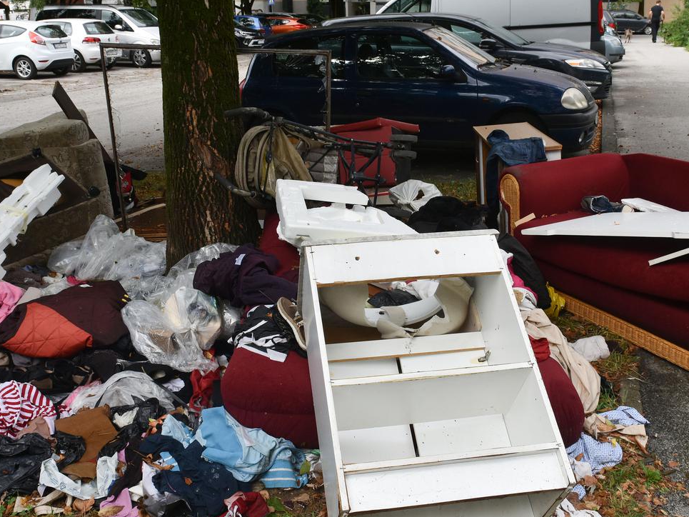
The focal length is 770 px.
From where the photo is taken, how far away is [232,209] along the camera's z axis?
4.89 meters

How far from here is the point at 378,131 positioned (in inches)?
252

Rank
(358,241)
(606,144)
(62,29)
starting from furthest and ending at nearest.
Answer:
(62,29) > (606,144) > (358,241)

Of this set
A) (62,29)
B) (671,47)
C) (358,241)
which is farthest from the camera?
(671,47)

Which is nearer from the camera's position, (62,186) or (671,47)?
(62,186)

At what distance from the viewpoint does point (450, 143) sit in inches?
334

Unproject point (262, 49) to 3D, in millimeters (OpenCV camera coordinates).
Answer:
(-693, -1762, 6462)

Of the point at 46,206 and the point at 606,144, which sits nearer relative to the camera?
the point at 46,206

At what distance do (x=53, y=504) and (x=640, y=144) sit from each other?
879 cm

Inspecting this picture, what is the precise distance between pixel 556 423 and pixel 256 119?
2.99 meters

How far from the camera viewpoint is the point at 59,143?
224 inches

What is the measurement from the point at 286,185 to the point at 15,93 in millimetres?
14510

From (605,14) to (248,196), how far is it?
22853 millimetres

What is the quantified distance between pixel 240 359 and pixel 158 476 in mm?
586

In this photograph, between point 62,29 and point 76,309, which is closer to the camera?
point 76,309

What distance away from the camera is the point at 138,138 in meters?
11.2

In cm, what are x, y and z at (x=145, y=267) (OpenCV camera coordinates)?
(-129, 6, 499)

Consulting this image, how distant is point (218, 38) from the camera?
4.59 metres

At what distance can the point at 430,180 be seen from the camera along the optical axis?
27.3ft

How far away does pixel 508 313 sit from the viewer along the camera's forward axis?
310 centimetres

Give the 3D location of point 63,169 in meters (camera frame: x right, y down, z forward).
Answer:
(-2.06, -0.65, 5.64)

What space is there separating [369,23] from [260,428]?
21.3 ft

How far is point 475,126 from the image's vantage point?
26.0 ft
